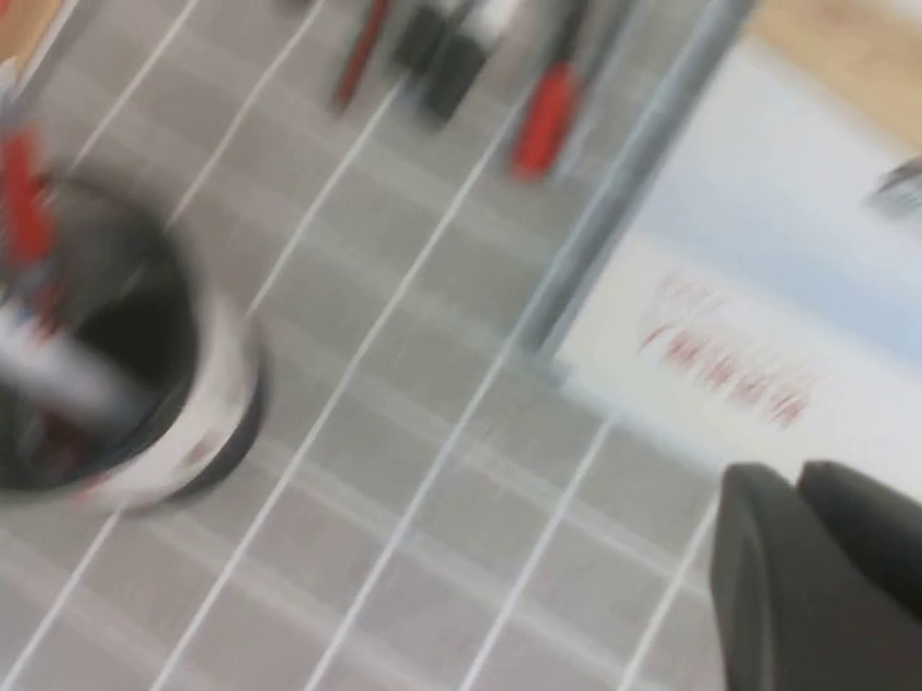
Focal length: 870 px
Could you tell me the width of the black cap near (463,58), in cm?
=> My estimate is 1.7cm.
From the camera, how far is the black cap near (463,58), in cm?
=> The black cap near (463,58) sits about 35.1cm away.
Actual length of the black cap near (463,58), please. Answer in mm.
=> I'd put the black cap near (463,58) at 36mm.
